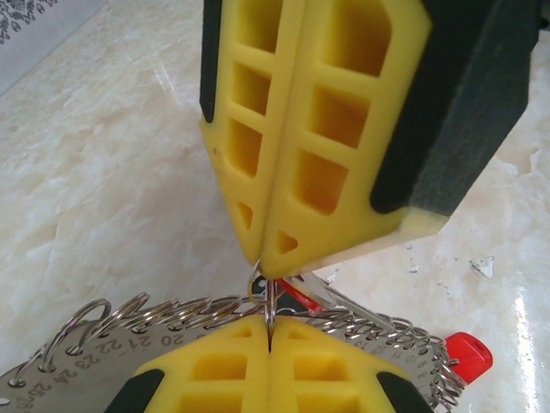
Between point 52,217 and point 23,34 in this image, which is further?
point 23,34

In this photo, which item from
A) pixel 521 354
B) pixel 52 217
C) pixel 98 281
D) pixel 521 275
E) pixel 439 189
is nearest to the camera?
pixel 439 189

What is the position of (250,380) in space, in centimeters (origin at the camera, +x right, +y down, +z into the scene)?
(-0.4, 3.1, 6.1)

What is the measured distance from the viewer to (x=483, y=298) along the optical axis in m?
0.210

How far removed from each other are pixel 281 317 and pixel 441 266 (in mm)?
175

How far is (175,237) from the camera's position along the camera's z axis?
0.277 meters

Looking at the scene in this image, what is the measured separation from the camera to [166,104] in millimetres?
397

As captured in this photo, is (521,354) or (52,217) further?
(52,217)

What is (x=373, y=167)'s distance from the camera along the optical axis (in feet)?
0.173

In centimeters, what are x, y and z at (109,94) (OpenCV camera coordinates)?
(-21.2, -14.3, 43.3)

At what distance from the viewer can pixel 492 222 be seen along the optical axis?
0.785ft

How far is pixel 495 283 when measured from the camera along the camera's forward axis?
21.4 cm

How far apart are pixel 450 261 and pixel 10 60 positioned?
2.146ft

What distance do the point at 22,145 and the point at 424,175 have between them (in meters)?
0.478

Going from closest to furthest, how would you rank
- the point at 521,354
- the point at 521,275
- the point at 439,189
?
the point at 439,189 < the point at 521,354 < the point at 521,275

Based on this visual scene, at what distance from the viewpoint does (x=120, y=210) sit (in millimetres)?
305

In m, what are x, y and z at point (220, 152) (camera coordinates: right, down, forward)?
(-0.012, -0.012, 0.077)

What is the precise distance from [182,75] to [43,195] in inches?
8.46

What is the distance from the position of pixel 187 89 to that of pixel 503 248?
356 millimetres

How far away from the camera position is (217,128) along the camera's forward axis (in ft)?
0.250

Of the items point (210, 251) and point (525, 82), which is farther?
point (210, 251)

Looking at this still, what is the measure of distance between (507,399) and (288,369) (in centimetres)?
17.7

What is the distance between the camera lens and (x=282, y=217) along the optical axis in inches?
2.68
